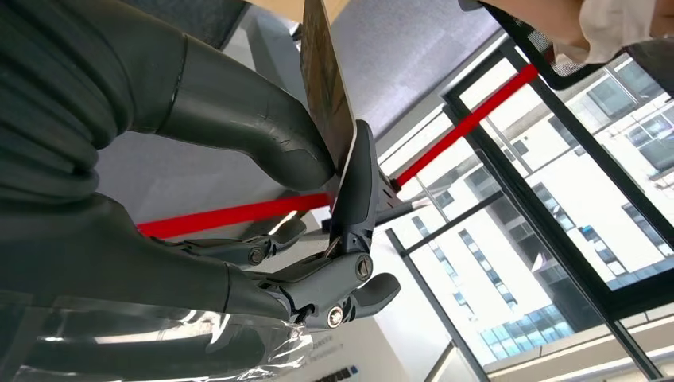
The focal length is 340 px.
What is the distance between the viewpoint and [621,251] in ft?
9.25

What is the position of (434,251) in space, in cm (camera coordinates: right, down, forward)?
(112.1, 63.9, 388.5)

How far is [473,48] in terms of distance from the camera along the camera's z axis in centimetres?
307.1

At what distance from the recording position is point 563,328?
124.61 inches

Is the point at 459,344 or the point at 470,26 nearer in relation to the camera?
the point at 470,26

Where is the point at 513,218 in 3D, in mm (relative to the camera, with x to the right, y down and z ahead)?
(1755, 225, 3356)

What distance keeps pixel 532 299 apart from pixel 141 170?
3.51 meters

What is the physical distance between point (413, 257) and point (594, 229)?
5.861 ft

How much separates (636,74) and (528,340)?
2.55 meters

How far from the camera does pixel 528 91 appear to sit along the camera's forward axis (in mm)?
3229

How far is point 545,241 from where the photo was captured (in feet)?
9.95

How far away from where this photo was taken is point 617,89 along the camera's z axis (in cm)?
285.8

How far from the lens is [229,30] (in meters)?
1.44

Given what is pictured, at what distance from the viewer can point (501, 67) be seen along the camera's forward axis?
3.37 meters

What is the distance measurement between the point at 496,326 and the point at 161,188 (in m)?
3.39

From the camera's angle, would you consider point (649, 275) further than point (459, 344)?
No

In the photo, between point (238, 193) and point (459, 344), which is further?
point (459, 344)

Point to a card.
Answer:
[326, 87]
